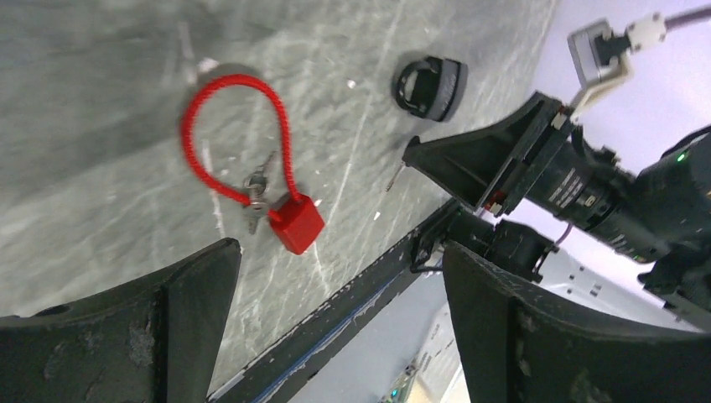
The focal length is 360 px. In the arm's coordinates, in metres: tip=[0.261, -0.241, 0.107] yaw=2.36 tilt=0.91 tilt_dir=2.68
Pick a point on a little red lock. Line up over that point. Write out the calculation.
Little red lock: at (299, 226)
Where the gripper would land: (207, 167)
Offset right in the picture ~ 0.046 m
Offset up in the picture ~ -0.062 m
Picture right, in the arm's axes = (cos(yaw), sin(yaw)) = (cos(2.36), sin(2.36)) = (-0.710, 0.704)
Picture up, in the arm's axes = (-sin(yaw), cos(yaw)) = (-0.704, -0.710)
Move = offset right * picture right + offset up * picture up = 0.046 * (-0.710, 0.704) + (-0.062) * (-0.704, -0.710) = (0.011, 0.076) m
Target = tip + move = (0.261, -0.241) + (0.011, 0.076) = (0.272, -0.165) m
Distance to move = sqrt(0.011**2 + 0.076**2) = 0.077 m
Lined up to begin with (within 0.02 m)? 0.077 >= 0.02, so no
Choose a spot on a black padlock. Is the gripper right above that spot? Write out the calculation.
Black padlock: at (433, 101)
Where the gripper would land: (207, 167)
Offset right in the picture ~ 0.201 m
Offset up in the picture ~ -0.013 m, ignoring height (the point only appears above the landing spot because of the viewpoint)
Picture right, in the arm's axes = (cos(yaw), sin(yaw)) = (cos(2.36), sin(2.36)) = (-0.710, 0.704)
Picture up, in the arm's axes = (-sin(yaw), cos(yaw)) = (-0.704, -0.710)
Move = offset right * picture right + offset up * picture up = 0.201 * (-0.710, 0.704) + (-0.013) * (-0.704, -0.710) = (-0.134, 0.151) m
Target = tip + move = (0.261, -0.241) + (-0.134, 0.151) = (0.127, -0.090) m
Distance to move = sqrt((-0.134)**2 + 0.151**2) = 0.202 m
Lined up (within 0.02 m)? 0.202 >= 0.02, so no
